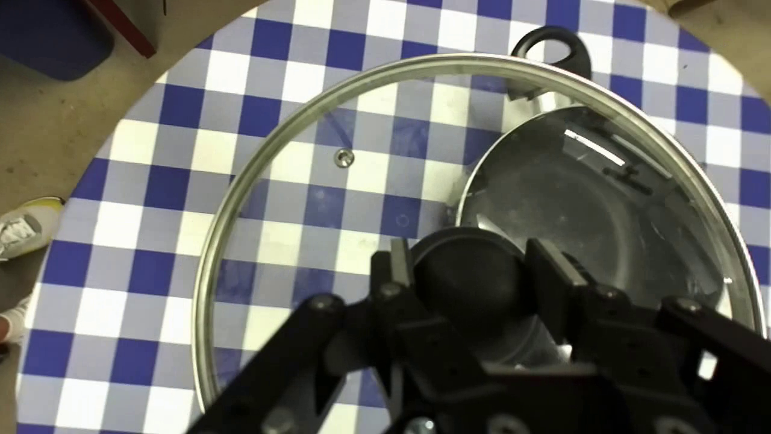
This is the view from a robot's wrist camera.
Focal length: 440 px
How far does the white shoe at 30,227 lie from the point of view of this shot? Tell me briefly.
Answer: Close to 899 mm.
